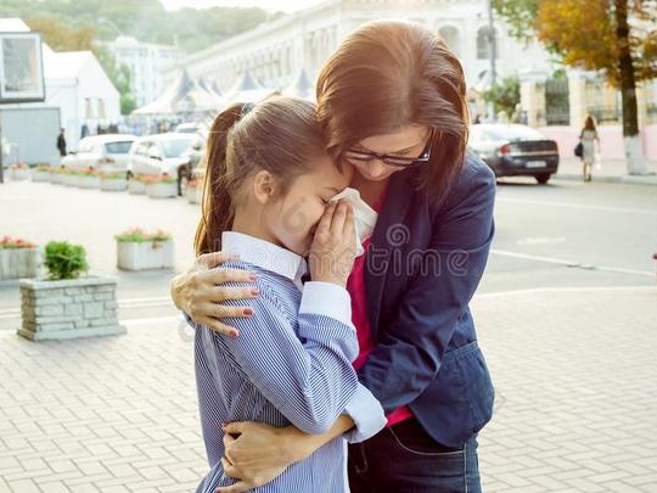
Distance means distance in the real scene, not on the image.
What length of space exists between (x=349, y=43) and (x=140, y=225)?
18420 millimetres

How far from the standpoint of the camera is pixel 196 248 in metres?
2.42

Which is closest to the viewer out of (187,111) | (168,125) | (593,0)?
(593,0)

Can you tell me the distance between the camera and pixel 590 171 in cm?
2787

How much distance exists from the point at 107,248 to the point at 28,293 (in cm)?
733

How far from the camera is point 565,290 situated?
11.0 m

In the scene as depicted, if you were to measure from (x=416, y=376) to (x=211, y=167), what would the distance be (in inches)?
22.3

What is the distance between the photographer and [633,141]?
27.9 m

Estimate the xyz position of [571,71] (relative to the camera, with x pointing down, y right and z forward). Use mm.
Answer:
(-5918, 8198, 39591)

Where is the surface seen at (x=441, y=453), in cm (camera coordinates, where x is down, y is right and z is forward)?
(42, 23, 236)

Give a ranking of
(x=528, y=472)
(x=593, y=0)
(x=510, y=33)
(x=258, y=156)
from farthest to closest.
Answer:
(x=510, y=33)
(x=593, y=0)
(x=528, y=472)
(x=258, y=156)

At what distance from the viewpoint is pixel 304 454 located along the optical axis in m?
2.11

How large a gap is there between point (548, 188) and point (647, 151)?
10262mm

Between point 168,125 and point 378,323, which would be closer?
point 378,323

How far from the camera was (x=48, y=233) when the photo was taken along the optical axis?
62.7 feet

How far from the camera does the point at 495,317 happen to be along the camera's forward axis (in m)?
9.63

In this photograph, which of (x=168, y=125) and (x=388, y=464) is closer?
(x=388, y=464)

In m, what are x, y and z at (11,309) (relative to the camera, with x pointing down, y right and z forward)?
(0.60, -3.02, 11.18)

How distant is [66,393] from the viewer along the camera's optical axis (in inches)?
283

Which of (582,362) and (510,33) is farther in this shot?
(510,33)

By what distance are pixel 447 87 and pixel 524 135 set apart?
83.3 ft

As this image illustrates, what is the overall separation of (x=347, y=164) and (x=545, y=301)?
27.8 ft

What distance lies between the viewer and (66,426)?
6393 mm
